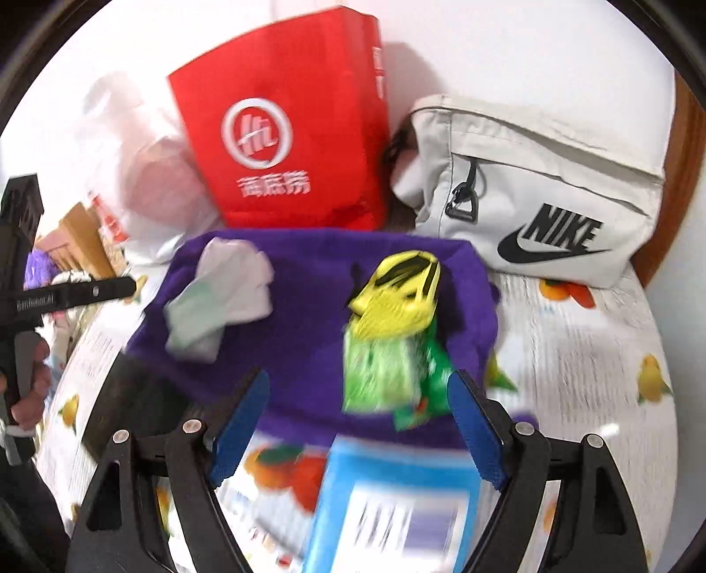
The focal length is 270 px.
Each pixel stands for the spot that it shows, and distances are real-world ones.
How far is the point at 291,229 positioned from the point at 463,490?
0.300 m

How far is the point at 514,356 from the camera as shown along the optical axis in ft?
0.712

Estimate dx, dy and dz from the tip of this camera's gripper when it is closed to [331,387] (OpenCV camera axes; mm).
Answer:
(-24, 36, 87)

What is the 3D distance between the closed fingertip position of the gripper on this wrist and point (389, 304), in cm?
6.4

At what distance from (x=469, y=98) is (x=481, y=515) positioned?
0.348 m

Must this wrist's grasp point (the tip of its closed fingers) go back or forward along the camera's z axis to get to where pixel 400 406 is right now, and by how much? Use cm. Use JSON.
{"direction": "forward", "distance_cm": 4.2}

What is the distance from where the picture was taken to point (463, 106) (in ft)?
0.610

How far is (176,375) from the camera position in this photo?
7.81 inches

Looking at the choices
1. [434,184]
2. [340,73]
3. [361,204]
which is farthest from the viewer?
[361,204]

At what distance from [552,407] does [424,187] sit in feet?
0.819

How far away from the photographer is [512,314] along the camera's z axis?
24.6 cm

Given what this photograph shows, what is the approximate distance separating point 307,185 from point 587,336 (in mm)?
346

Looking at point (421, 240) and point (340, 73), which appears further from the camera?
point (421, 240)

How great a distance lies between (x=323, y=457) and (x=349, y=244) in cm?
21.2

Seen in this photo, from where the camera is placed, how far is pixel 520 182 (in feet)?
0.659

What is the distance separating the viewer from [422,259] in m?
0.232

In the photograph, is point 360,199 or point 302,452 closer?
point 302,452

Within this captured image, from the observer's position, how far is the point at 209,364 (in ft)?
0.779

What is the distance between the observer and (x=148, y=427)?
0.162 meters

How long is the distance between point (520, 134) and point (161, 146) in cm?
45.1

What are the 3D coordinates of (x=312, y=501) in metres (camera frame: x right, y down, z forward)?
(-0.035, 0.152, 0.161)

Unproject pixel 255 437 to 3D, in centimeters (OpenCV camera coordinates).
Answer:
(-8.7, 11.6, 19.6)

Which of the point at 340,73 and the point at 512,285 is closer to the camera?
the point at 340,73

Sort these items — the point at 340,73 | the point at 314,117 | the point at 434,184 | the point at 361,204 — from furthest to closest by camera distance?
the point at 361,204 > the point at 434,184 > the point at 314,117 > the point at 340,73

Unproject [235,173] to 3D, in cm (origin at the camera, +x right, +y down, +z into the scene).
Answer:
(-14.9, -15.3, 27.8)

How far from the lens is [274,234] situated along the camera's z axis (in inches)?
12.14

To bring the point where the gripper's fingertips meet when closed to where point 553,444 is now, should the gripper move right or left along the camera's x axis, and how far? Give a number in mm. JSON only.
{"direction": "right", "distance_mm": 61}
